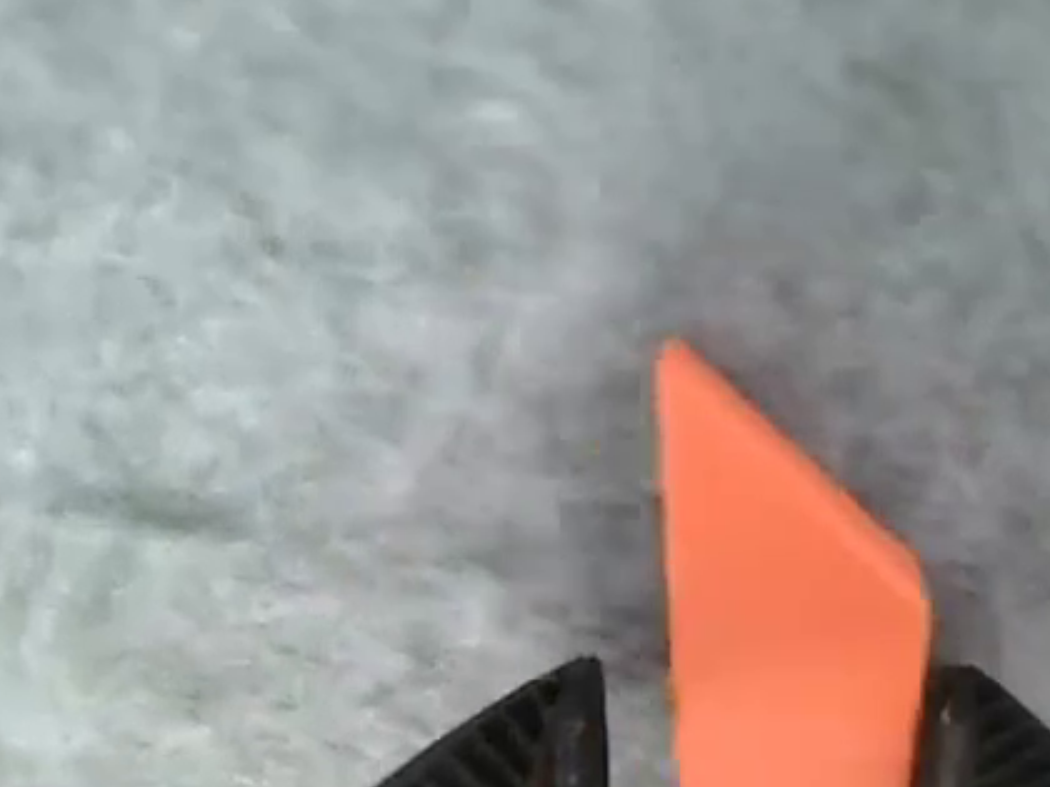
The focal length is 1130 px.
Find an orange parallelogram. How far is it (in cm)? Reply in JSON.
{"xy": [798, 605], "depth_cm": 11.6}
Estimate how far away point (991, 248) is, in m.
0.106
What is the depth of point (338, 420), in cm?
11.7
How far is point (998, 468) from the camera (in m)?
0.116
